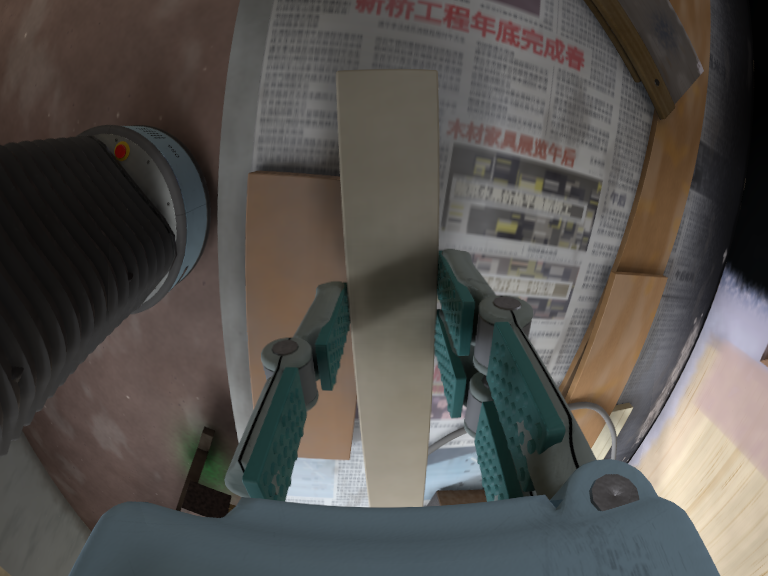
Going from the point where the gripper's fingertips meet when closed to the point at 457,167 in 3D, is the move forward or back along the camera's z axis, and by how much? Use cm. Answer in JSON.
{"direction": "forward", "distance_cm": 6.0}

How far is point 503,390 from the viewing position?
73 mm

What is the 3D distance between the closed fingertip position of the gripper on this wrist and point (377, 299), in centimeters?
1.2

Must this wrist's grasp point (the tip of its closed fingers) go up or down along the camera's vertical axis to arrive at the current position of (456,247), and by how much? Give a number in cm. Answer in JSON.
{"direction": "up", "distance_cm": 3.7}

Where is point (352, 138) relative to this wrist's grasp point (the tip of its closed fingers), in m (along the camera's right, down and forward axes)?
(-0.014, -0.063, -0.018)

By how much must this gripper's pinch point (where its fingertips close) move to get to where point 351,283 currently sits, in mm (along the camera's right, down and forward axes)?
(-16, -14, 3)

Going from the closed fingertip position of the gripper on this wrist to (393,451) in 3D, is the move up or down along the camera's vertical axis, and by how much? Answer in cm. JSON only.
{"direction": "down", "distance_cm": 7.4}

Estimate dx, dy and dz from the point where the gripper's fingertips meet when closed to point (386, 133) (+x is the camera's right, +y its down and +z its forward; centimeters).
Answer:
(-0.2, -6.5, -1.8)

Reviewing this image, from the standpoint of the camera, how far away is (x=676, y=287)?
0.247 meters

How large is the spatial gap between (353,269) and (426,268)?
0.028m

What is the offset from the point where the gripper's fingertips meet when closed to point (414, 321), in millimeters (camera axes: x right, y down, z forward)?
(9, 1, 11)

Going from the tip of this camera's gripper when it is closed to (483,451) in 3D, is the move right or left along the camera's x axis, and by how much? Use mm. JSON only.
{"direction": "right", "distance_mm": 24}

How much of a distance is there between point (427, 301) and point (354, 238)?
38 mm

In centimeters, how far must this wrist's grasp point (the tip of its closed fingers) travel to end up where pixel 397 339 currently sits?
1.6

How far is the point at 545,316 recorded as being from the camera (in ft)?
0.776

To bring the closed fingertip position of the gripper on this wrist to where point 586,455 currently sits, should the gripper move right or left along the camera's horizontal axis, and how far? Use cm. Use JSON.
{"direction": "right", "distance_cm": 3.1}

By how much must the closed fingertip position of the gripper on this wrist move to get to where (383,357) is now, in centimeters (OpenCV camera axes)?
(-0.3, 1.7, 1.7)

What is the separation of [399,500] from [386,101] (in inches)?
8.40

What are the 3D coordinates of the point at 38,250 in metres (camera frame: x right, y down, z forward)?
(-0.500, -0.054, 0.330)

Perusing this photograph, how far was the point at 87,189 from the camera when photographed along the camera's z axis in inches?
19.45
